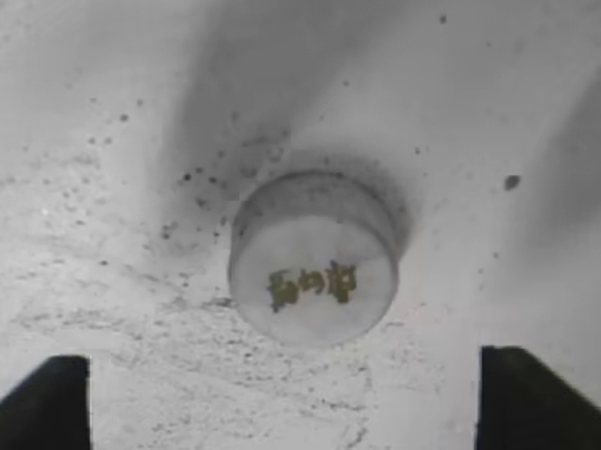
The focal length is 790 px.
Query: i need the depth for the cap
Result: 0.128 m
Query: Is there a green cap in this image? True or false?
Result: false
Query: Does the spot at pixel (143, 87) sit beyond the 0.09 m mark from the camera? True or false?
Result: true
